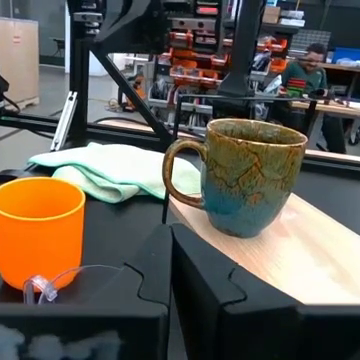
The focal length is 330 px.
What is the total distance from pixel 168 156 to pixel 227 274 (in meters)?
0.27

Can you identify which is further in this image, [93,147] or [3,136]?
[3,136]

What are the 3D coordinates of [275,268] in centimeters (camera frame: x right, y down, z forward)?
(9.2, 8.7, 33.1)

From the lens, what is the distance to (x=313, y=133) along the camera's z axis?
2.83 metres

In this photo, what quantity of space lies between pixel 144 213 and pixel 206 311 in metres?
0.41

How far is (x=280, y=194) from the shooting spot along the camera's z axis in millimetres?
336

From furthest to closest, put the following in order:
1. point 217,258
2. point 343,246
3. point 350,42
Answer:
point 350,42, point 343,246, point 217,258

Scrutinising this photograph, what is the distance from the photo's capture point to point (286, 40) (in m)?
2.32

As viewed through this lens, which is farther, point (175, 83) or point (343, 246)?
point (175, 83)

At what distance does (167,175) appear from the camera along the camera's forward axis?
34.1cm

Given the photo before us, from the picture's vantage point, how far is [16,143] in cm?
309.3

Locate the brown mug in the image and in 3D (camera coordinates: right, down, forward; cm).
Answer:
[248, 174], at (6.4, -0.5, 31.9)

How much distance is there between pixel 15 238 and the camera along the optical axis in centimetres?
26.3

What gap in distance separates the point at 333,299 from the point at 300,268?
0.138ft

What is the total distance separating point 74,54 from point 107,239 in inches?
19.00

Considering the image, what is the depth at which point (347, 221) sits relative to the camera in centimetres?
55.3

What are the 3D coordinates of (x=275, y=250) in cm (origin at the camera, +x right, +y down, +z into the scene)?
(10.0, 7.5, 36.0)

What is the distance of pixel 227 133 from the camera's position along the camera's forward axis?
390 millimetres
